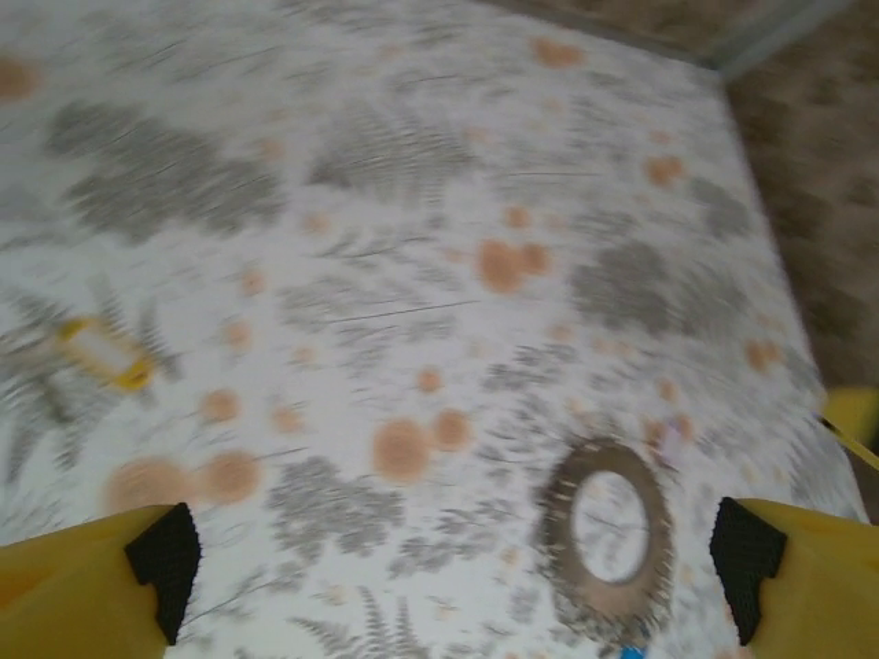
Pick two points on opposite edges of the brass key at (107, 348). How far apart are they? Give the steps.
True span ~ 2.6 cm
Opposite edges: (89, 374), (119, 331)
Apparent span = sqrt((119 - 89)**2 + (374 - 331)**2) = 52 px
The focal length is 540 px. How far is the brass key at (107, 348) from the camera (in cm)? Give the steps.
Depth = focal length * true span / apparent span = 540 * 2.6 / 52 = 27.0 cm
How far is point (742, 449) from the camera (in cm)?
55.1
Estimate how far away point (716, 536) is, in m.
0.093
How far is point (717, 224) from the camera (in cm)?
64.3
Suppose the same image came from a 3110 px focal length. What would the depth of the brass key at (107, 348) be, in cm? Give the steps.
Depth = focal length * true span / apparent span = 3110 * 2.6 / 52 = 155.5 cm
